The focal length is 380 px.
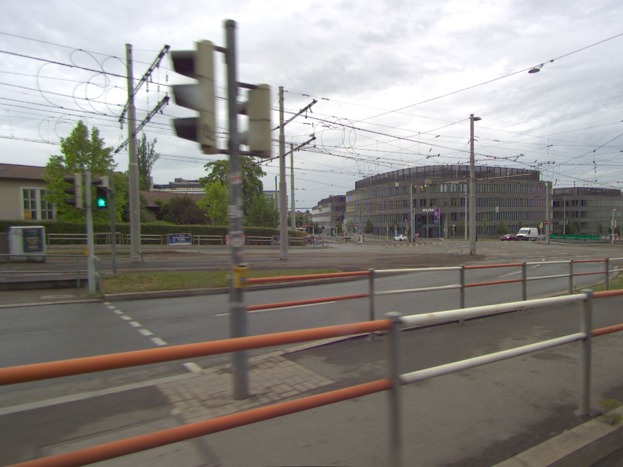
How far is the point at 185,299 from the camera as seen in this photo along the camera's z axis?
33.7ft

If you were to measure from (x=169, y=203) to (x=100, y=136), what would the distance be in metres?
22.0

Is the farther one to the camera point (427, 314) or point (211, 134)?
point (427, 314)

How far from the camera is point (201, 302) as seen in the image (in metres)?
8.82

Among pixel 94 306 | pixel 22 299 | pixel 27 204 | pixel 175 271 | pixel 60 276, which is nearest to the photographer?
pixel 94 306

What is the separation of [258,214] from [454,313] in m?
46.4

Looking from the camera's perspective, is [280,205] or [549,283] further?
[280,205]

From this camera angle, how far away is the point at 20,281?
10194 millimetres

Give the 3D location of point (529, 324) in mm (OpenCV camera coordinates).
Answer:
(3608, 1456, 6336)

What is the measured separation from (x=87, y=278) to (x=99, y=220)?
999 inches

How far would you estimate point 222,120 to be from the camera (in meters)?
3.27

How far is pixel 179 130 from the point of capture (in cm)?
308

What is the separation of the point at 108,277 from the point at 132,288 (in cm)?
158

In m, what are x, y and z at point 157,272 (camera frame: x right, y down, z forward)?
(-4.82, 1.16, 11.96)

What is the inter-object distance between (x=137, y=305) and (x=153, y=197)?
54006 millimetres

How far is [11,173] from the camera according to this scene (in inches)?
1648

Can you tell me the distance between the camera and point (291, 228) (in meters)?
43.7

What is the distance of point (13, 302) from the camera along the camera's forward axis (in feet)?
27.9

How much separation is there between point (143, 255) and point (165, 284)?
9.93 metres

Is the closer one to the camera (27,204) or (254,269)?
(254,269)

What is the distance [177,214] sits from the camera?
5532cm

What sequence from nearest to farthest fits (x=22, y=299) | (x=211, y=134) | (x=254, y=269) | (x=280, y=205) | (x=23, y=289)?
(x=211, y=134) < (x=22, y=299) < (x=23, y=289) < (x=254, y=269) < (x=280, y=205)

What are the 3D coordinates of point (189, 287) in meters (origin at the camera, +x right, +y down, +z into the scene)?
(-3.40, 1.45, 10.70)
